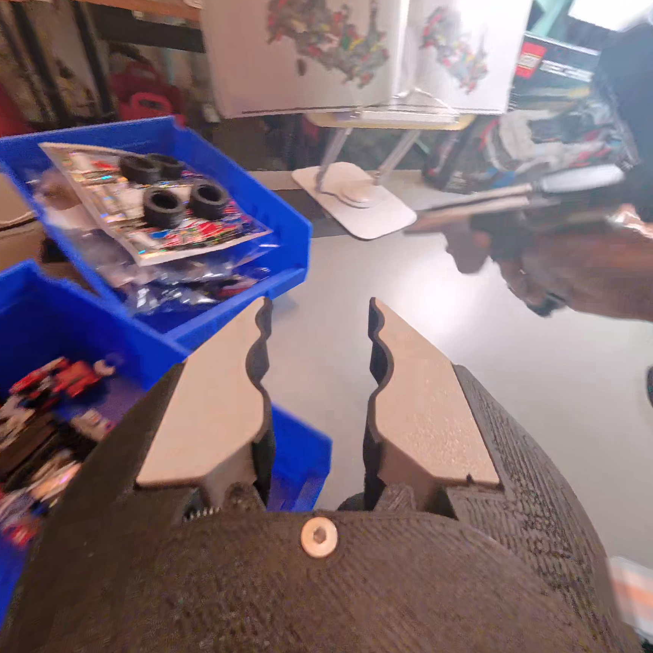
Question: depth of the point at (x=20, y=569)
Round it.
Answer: 0.21 m.

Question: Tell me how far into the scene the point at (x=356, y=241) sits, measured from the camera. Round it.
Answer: 0.52 m.

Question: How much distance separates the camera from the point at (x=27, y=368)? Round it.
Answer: 0.27 m.

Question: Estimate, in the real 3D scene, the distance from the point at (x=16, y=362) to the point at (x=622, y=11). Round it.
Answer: 1.04 m.

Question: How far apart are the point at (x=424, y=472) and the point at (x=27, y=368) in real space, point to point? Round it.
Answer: 0.36 m.

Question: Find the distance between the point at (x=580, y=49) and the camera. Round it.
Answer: 0.52 m.

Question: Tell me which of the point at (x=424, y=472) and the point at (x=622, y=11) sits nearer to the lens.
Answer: The point at (x=424, y=472).

